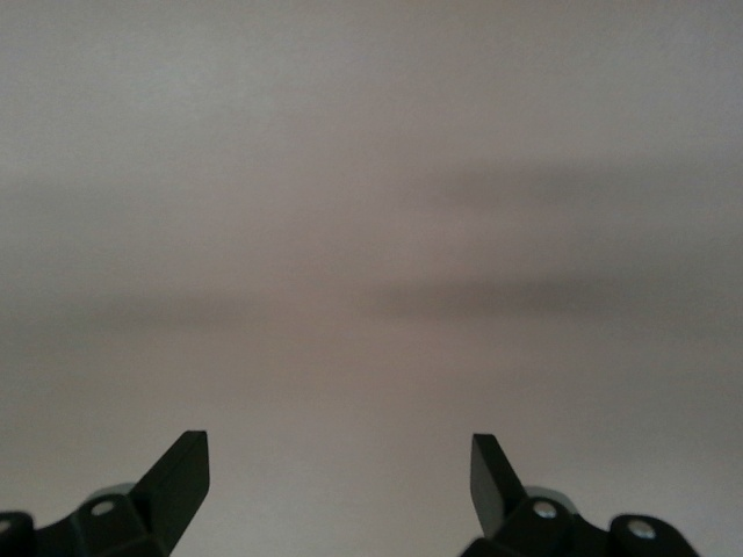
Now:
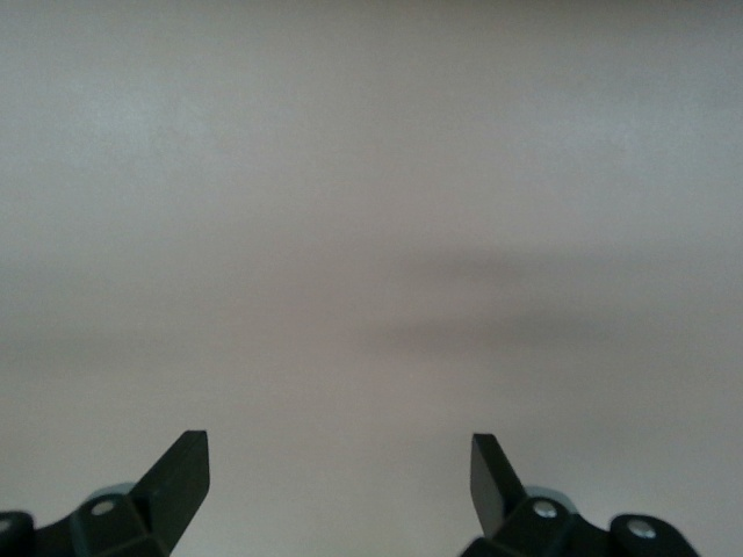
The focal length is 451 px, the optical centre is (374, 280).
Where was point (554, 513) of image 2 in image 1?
on the gripper
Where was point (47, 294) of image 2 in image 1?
[92, 319]
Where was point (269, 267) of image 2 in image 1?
[363, 286]
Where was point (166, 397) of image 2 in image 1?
[239, 436]
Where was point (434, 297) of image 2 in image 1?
[582, 323]
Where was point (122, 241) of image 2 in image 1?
[175, 256]
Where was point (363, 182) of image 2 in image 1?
[494, 170]
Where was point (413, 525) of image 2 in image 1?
out of view
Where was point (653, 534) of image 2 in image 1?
on the gripper
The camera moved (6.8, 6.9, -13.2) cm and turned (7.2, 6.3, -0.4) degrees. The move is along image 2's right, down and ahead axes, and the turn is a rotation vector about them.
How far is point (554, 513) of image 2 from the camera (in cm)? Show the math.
Match in image 1: it moves with the camera, so can't triangulate
Depth: about 10.1 cm
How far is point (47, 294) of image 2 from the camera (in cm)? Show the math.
Match in image 1: (92, 319)
Lens distortion: small
Corrected for the turn = (92, 319) rotated by (-7.2, -6.3, 0.4) degrees = (10, 380)
Parallax in y = 380 - 294 = 86 px
Pixels from centre = 380 - 280 = 100 px
Depth = (focal length * move down - pixels from centre * move ahead) / parallax = (451 * 6.9 - 100 * (-13.2)) / 86 = (3111.9 - (-1320)) / 86 = 4431.9 / 86 = 51.5 cm
